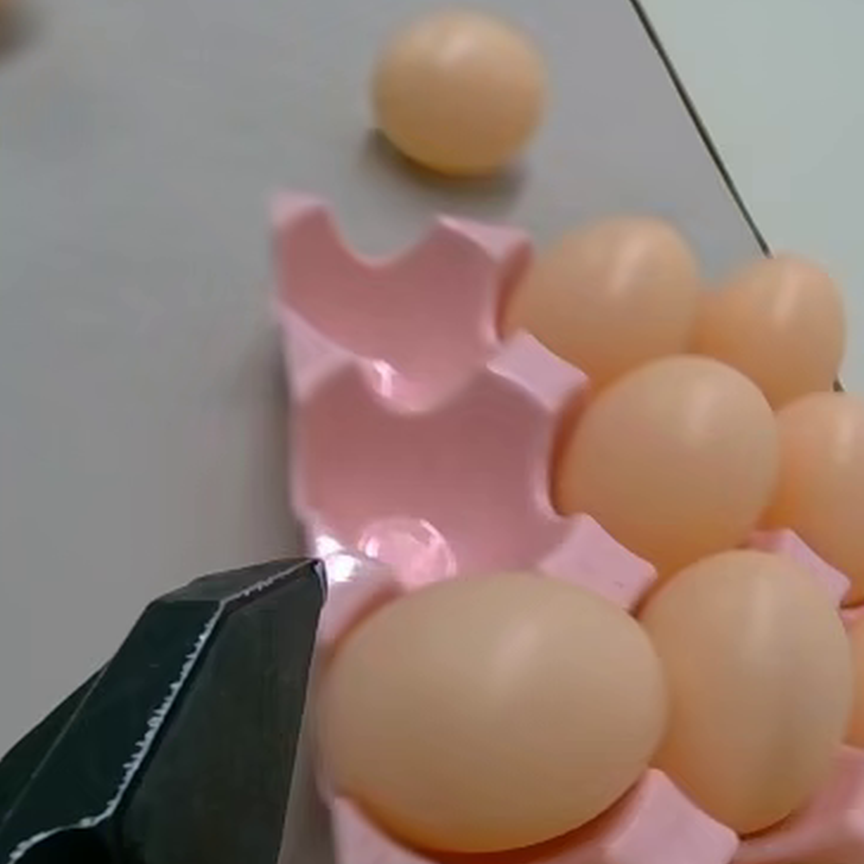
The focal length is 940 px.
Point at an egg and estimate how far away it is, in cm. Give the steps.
Position in the image: (744, 627)
Endpoints: (737, 551), (765, 827)
Size in pixels = √((765 - 737)² + (827 - 551)²) = 277 px
Real size ≈ 4.2 cm
Depth = focal length · real size / size in pixels = 940 · 4.2 / 277 = 14.3 cm
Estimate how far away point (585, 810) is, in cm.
12.3
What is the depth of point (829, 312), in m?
0.21
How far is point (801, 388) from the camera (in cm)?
21.1
